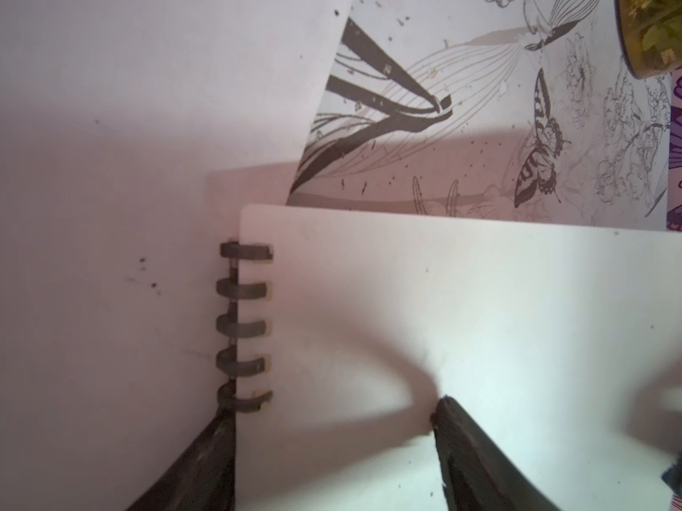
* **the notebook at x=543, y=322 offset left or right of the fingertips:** right 7.2 cm
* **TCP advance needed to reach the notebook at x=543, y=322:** 2.0 cm
